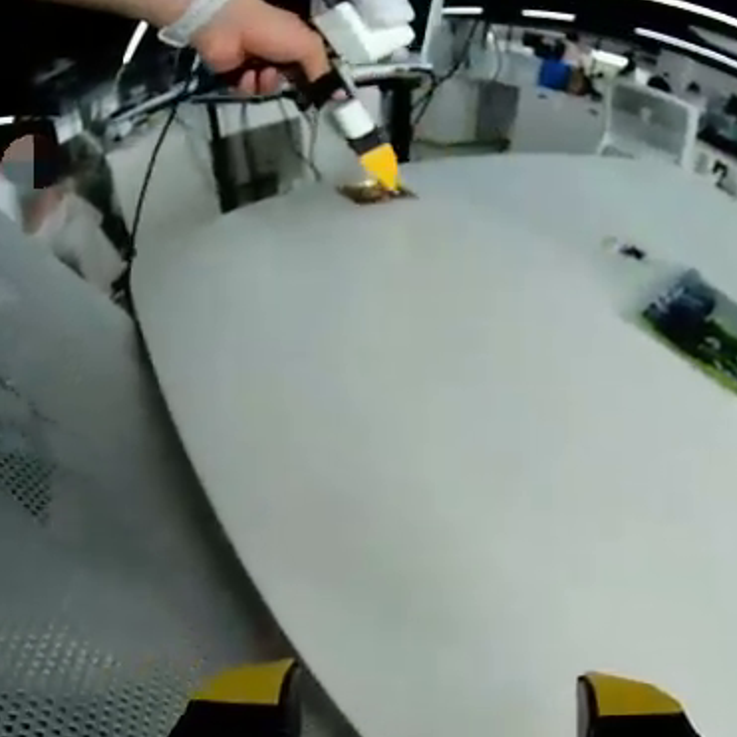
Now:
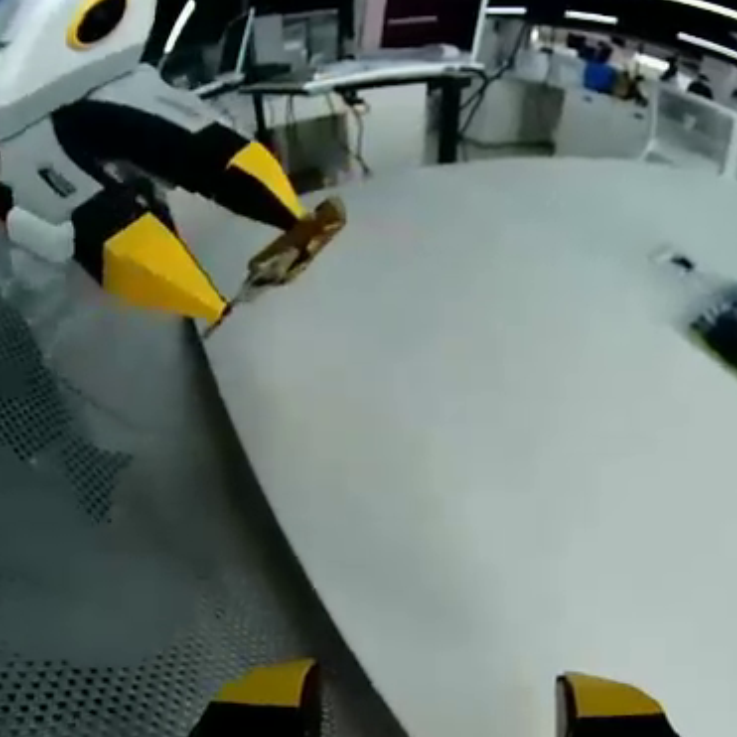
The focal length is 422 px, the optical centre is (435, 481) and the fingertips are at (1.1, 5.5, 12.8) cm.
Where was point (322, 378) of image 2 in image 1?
[269, 386]
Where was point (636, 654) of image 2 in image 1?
[626, 646]
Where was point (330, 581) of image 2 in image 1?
[287, 594]
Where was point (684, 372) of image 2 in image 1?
[640, 362]
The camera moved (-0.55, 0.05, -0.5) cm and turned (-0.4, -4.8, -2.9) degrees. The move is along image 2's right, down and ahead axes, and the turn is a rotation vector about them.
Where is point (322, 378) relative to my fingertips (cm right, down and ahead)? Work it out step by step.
Match in image 1: (269, 386)
Lens distortion: small
Without the rotation = (269, 386) rotated by (0.4, 4.8, 2.9) degrees = (313, 378)
Shift in x = 313 - 322 = -9 px, too small to triangulate
Depth: about 20.0 cm
Right of the camera: about -5.6 cm
Down from the camera: about -5.1 cm
From the fingertips = (right, down, depth) - fingertips = (-5.6, -5.1, 20.0) - (1.1, 5.5, 12.8) = (-6.7, -10.6, 7.2) cm
Between the fingers? no
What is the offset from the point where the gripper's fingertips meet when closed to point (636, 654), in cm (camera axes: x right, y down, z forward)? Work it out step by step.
Match in image 1: (626, 646)
Lens distortion: too large to triangulate
Depth: about 13.4 cm
Right of the camera: about 7.5 cm
Down from the camera: about 6.4 cm
From the fingertips = (right, down, depth) - fingertips = (7.5, 6.4, 13.4) - (1.1, 5.5, 12.8) = (6.4, 0.9, 0.6) cm
Between the fingers? no
